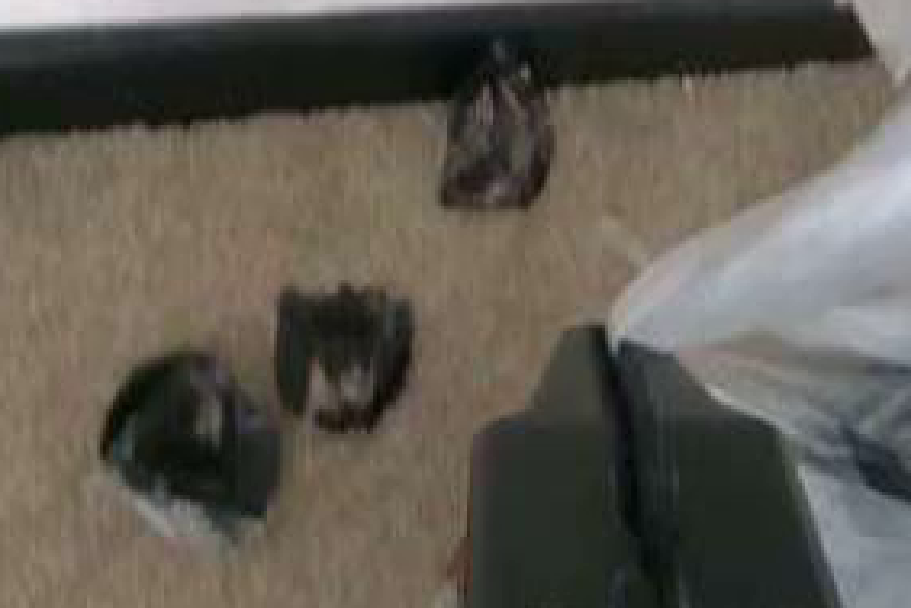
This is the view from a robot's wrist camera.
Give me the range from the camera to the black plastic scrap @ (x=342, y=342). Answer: 489 mm.
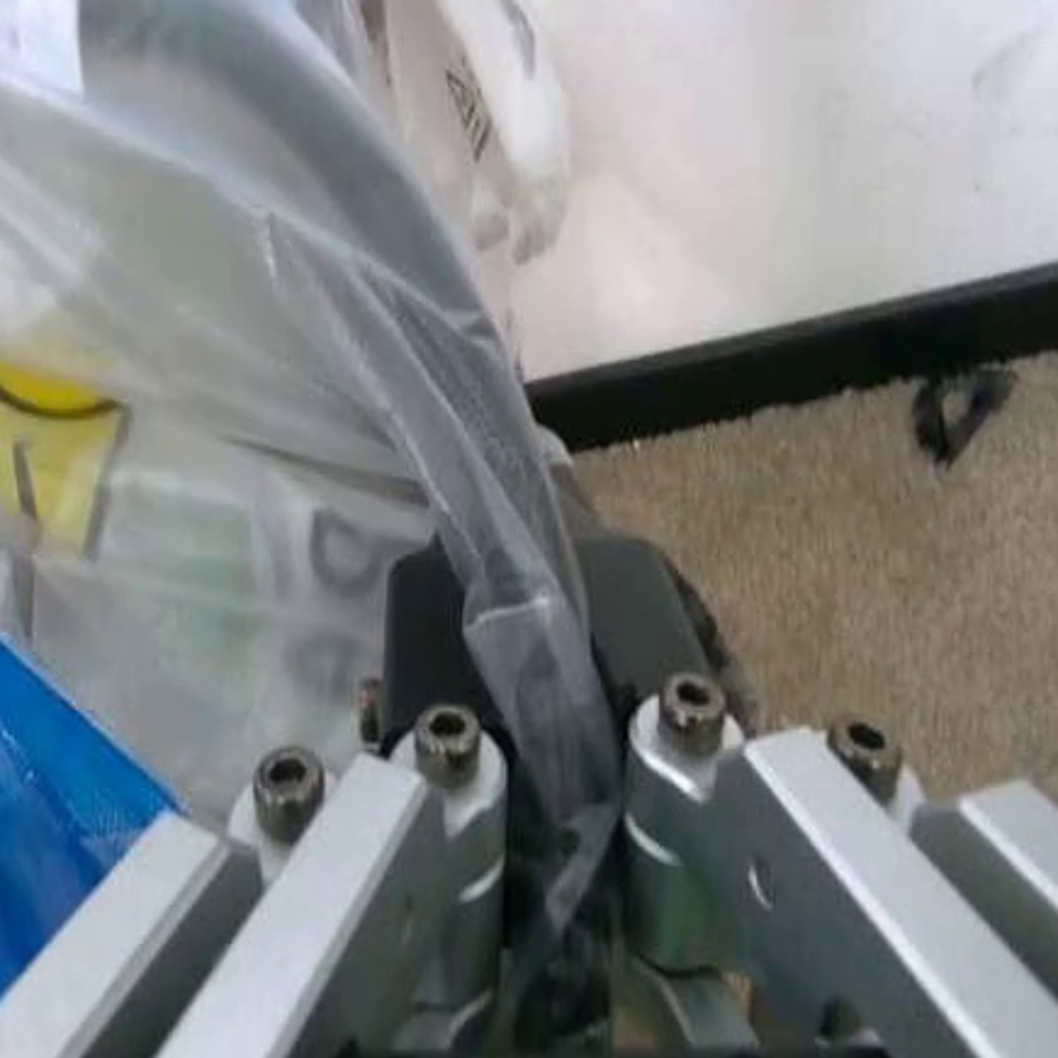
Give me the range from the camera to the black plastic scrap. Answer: 501 mm.
